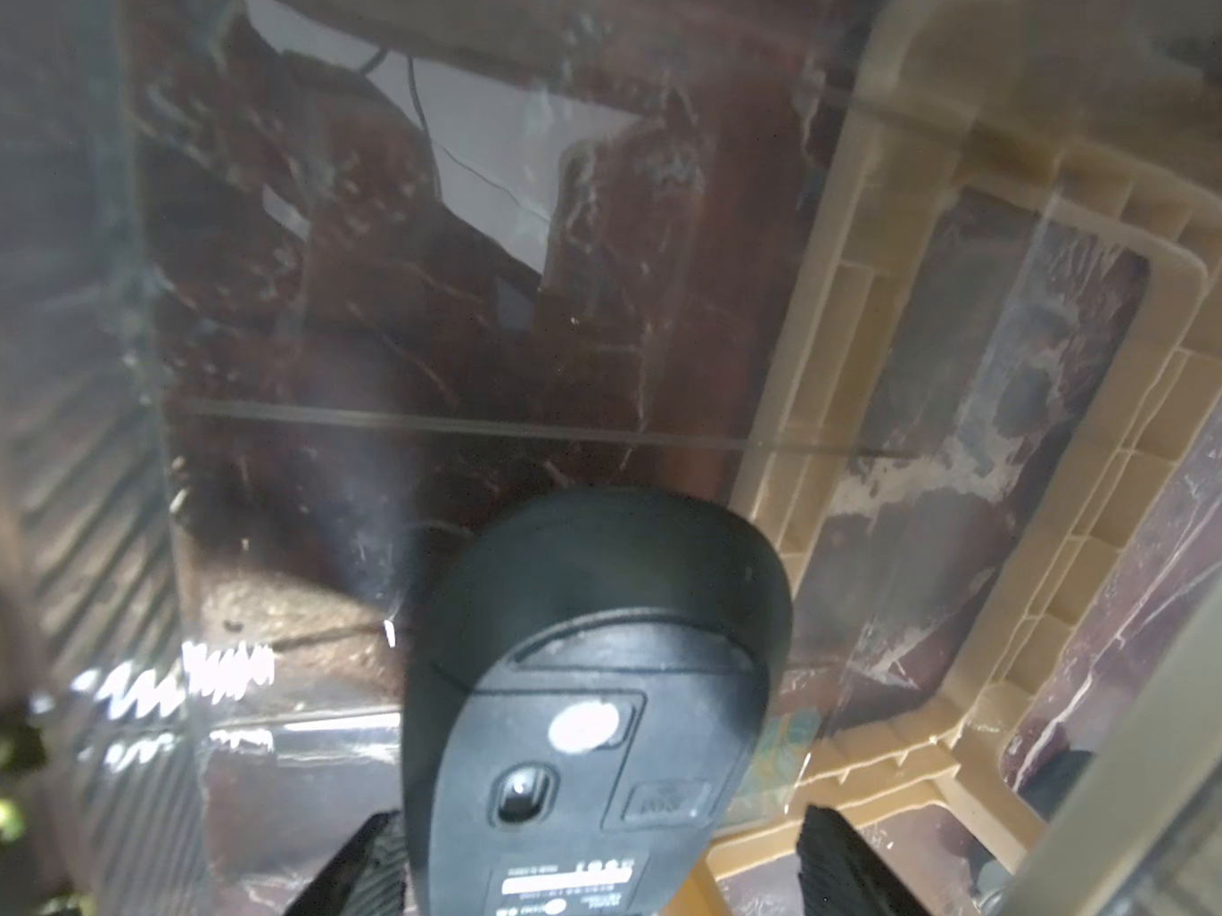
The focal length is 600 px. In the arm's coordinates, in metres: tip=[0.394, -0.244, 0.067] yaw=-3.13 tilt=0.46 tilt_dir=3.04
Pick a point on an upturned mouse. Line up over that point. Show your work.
Upturned mouse: at (592, 704)
Where the gripper would land: (593, 816)
Gap right in the image ≈ 0.001 m
Gap up in the image ≈ 0.023 m
Image right, in the arm's axes = (cos(yaw), sin(yaw)) = (cos(-3.13), sin(-3.13)) = (-1.000, -0.012)
Image up, in the arm's axes = (-sin(yaw), cos(yaw)) = (0.012, -1.000)
Move = gap right * image right + gap up * image up = 0.001 * (-1.000, -0.012) + 0.023 * (0.012, -1.000) = (-0.001, -0.023) m
Goal = tip + move = (0.394, -0.244) + (-0.001, -0.023) = (0.393, -0.267) m
Distance to move = sqrt((-0.001)^2 + (-0.023)^2) = 0.023 m
Lined up before moving (within 0.02 m)? 0.023 >= 0.02, so no
